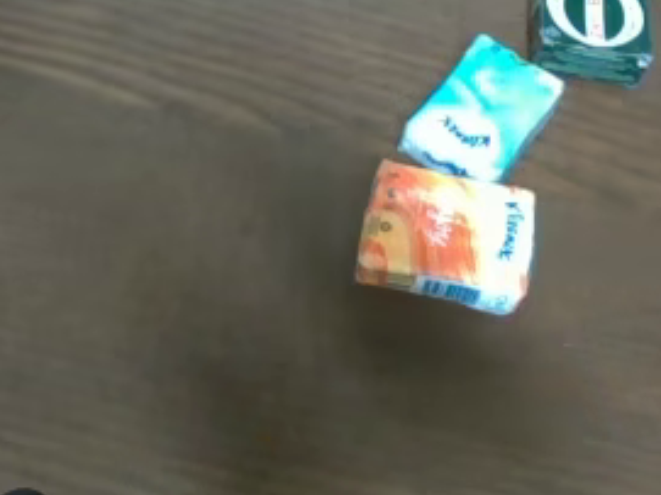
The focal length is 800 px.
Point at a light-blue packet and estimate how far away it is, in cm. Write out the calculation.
Position in the image: (484, 113)
Edges: (442, 85), (525, 148)
Size in the image = sqrt((525 - 442)^2 + (148 - 85)^2) = 104 px
Real size: about 5.1 cm
Distance = focal length * real size / size in the image = 800 * 5.1 / 104 = 39.2 cm
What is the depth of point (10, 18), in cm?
38.6
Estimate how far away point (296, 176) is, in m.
0.376
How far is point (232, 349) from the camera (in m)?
0.333
